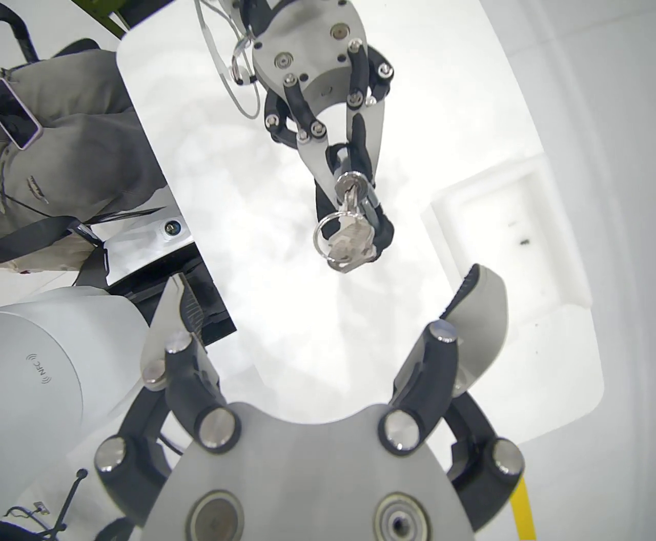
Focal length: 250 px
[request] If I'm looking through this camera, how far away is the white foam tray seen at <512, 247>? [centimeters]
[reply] 37.5
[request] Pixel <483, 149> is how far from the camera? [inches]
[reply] 14.7
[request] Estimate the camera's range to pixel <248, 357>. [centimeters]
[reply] 78.6
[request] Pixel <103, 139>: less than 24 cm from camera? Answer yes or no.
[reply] No
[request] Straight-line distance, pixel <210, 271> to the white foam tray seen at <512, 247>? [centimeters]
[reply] 50.8
